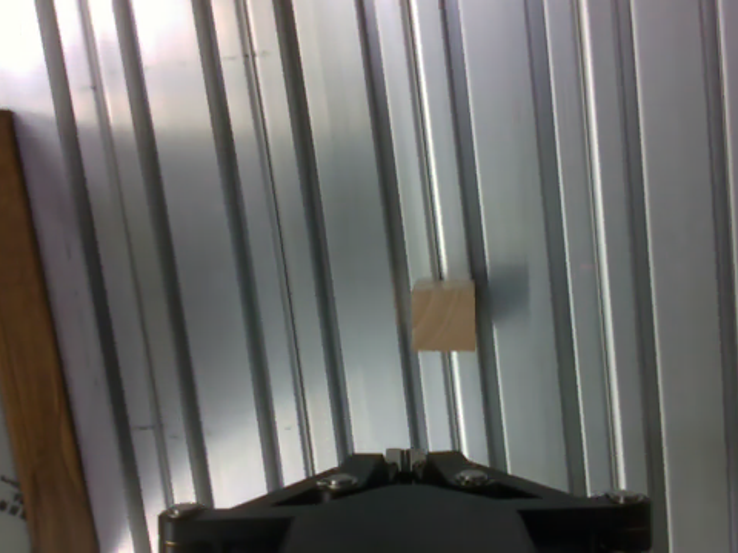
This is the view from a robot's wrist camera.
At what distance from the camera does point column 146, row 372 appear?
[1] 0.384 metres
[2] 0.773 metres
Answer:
[1]
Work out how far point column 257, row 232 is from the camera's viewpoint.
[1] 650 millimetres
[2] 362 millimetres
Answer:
[2]
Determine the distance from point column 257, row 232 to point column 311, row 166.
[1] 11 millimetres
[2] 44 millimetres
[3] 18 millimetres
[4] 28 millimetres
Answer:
[2]
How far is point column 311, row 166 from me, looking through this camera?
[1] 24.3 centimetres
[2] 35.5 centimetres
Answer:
[2]
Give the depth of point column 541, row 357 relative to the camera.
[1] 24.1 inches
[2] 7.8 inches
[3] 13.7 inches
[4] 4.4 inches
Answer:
[3]
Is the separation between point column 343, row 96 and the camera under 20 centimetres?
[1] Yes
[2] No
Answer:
[2]
